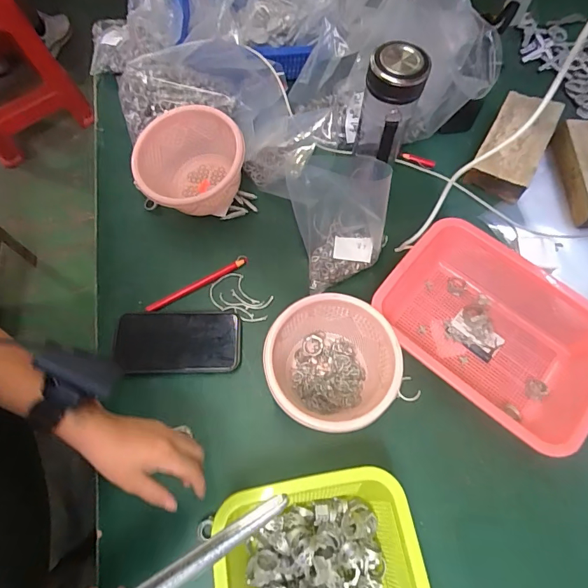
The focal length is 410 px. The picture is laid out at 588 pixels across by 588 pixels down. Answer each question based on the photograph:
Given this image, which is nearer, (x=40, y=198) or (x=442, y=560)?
(x=442, y=560)

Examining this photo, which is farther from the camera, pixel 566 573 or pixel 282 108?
pixel 282 108

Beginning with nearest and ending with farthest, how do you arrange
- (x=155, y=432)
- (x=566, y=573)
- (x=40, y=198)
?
(x=155, y=432)
(x=566, y=573)
(x=40, y=198)

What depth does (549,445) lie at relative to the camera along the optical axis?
43.8 centimetres

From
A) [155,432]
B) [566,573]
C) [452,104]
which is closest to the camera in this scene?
[155,432]

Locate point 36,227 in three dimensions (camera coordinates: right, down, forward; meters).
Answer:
(-0.833, -0.215, 1.334)

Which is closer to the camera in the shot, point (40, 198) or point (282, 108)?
point (282, 108)

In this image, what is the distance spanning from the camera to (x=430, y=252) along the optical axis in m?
0.565

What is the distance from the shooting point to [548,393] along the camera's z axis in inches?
19.93

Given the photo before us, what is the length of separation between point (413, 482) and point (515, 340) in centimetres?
22.8

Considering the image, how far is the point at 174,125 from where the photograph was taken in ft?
1.879

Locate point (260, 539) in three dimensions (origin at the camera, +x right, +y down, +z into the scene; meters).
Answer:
(-0.035, 0.258, 0.432)

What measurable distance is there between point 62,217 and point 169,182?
3.121ft

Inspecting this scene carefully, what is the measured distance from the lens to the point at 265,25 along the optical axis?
638 millimetres

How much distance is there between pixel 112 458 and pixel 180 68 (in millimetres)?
539

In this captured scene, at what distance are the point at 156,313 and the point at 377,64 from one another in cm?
40.1

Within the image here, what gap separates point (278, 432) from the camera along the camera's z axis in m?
0.503

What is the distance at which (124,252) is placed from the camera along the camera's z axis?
0.583 m

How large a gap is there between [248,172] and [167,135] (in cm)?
12.6

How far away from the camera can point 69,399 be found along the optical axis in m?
0.350

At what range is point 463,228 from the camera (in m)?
0.537

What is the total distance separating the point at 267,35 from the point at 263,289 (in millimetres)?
394

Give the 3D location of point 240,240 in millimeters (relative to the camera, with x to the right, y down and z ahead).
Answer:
(-78, -79, 603)
